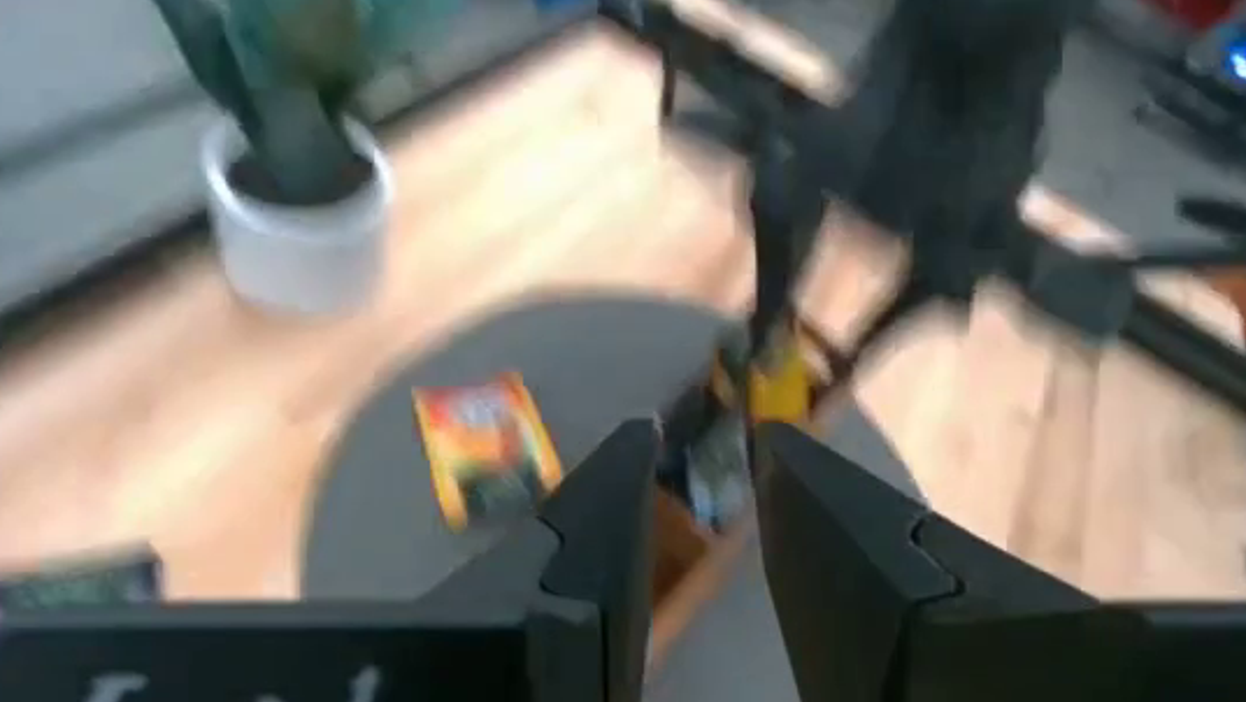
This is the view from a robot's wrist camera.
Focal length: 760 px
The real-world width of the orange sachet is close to 7 centimeters.
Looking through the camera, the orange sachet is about 42 centimeters away.
